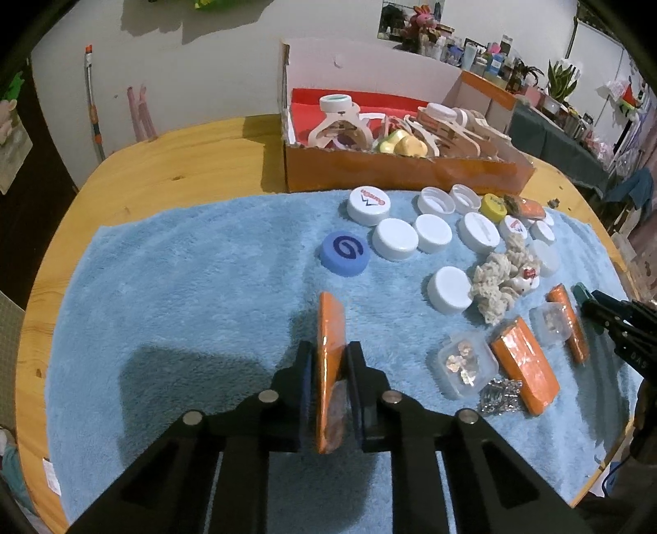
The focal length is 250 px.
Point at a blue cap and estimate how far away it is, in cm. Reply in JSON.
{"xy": [345, 255], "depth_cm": 15.2}
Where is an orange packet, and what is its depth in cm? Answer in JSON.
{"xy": [330, 316], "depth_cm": 11.4}
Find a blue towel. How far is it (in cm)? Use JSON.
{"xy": [184, 287], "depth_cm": 14.4}
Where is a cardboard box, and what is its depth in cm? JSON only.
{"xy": [390, 176], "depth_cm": 18.7}
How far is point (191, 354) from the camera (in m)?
0.124
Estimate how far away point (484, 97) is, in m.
0.230
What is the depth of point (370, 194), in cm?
17.5
